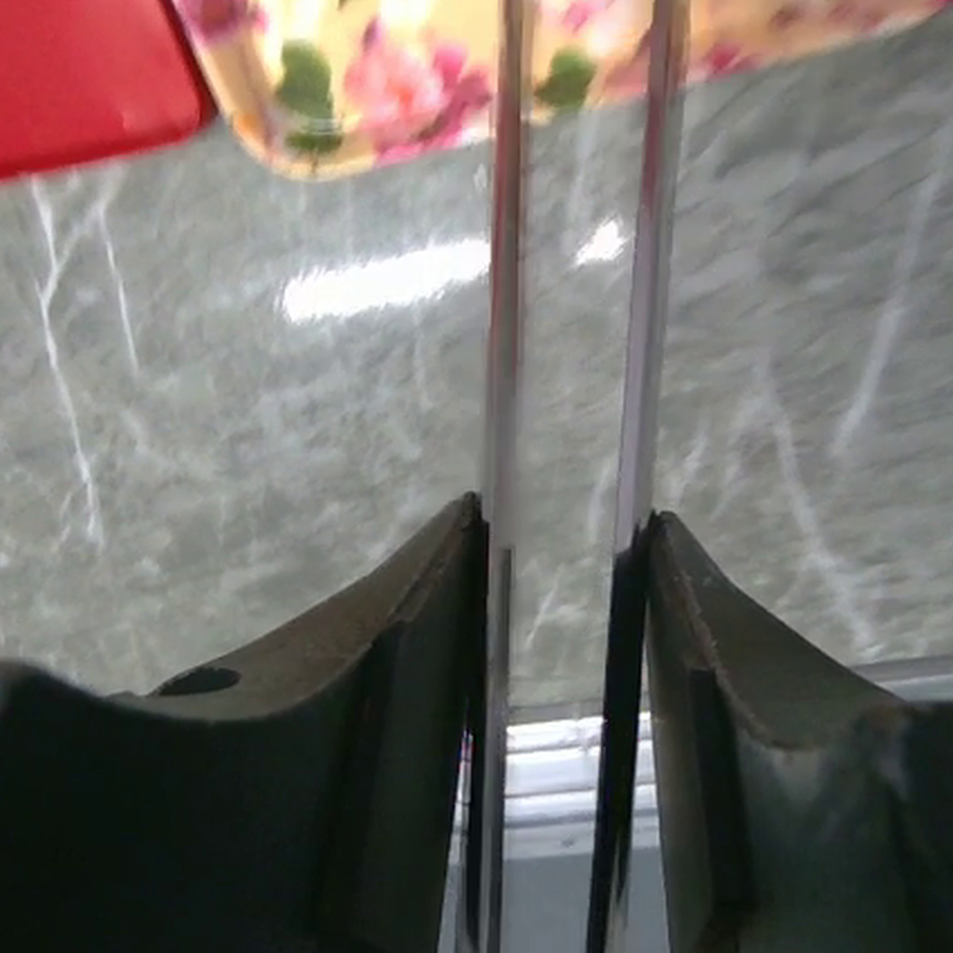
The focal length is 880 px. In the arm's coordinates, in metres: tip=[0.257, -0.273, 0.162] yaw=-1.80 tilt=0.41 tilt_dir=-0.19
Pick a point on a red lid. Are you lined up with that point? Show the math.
Red lid: pixel (39, 57)
Spot straight below the gripper: (598, 261)
Offset right in the image ≈ -0.168 m
Offset up in the image ≈ 0.060 m
Image right, in the arm's axes = (cos(yaw), sin(yaw)) = (cos(-1.80), sin(-1.80)) = (-0.227, -0.974)
Image up, in the arm's axes = (-sin(yaw), cos(yaw)) = (0.974, -0.227)
Move = offset right * image right + offset up * image up = -0.168 * (-0.227, -0.974) + 0.060 * (0.974, -0.227) = (0.097, 0.150) m
New position = tip + move = (0.257, -0.273) + (0.097, 0.150) = (0.354, -0.123) m
Distance to move = sqrt(0.097^2 + 0.150^2) = 0.179 m
Lined up (within 0.02 m)? 0.179 >= 0.02, so no
